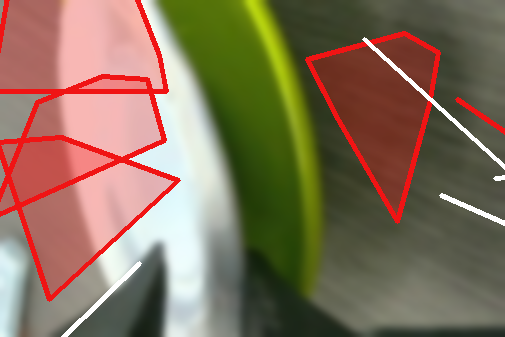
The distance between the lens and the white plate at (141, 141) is 17.3 cm.
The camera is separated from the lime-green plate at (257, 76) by 14.3 cm.
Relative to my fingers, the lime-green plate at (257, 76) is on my right.
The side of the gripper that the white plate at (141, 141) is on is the left.
